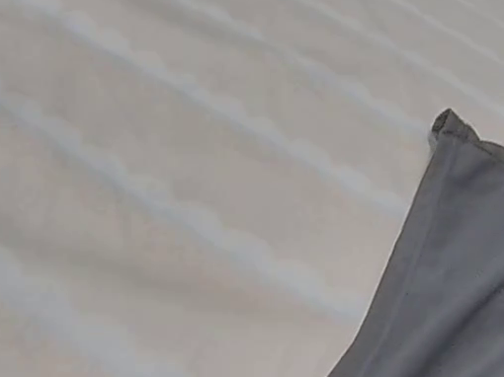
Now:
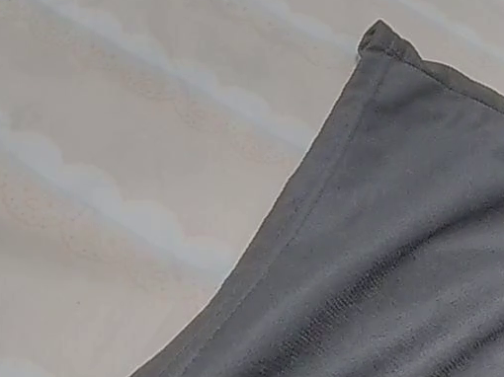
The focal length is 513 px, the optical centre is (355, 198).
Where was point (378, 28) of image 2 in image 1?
[447, 115]
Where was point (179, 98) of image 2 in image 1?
[304, 175]
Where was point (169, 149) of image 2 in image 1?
[304, 219]
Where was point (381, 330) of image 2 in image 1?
[476, 356]
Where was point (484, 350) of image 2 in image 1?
out of view
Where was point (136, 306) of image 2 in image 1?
[301, 344]
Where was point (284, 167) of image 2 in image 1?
[390, 232]
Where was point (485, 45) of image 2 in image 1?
out of view
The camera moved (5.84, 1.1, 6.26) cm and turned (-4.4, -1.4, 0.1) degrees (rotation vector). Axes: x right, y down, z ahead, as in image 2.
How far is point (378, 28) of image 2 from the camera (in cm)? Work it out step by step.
Same point in image 1: (447, 115)
Lens distortion: too large to triangulate
Depth: about 28.7 cm
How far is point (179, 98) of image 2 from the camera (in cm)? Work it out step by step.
Same point in image 1: (304, 175)
Lens distortion: too large to triangulate
Depth: about 22.4 cm
